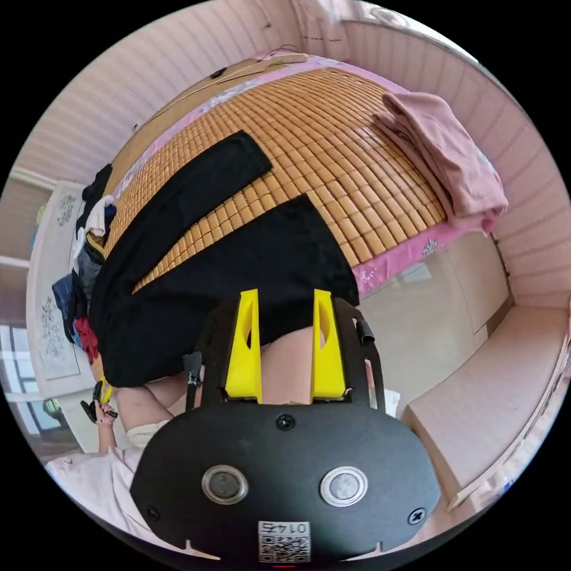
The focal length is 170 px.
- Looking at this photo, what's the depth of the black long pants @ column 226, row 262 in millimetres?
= 320
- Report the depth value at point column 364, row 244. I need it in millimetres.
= 266
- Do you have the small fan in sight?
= No
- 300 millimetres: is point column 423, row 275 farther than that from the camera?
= Yes
